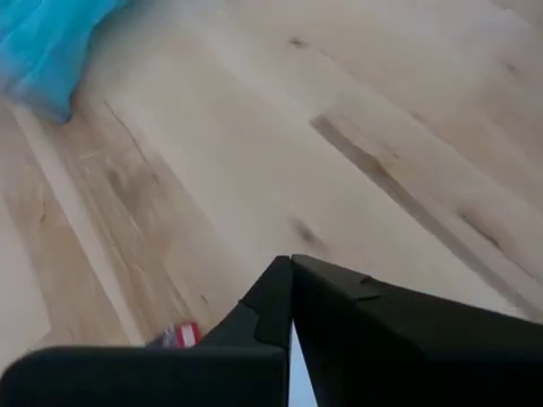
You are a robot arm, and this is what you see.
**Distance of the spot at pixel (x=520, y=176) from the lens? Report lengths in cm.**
19.6 cm.

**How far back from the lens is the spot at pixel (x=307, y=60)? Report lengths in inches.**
It's roughly 10.2 in from the lens.

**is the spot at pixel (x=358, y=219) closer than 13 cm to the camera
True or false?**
False.

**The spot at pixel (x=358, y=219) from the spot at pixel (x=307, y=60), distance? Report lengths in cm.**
Around 12.2 cm.

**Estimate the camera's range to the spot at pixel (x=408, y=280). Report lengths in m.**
I'd estimate 0.195 m.

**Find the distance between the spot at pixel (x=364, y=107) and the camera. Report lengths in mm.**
Roughly 234 mm from the viewpoint.

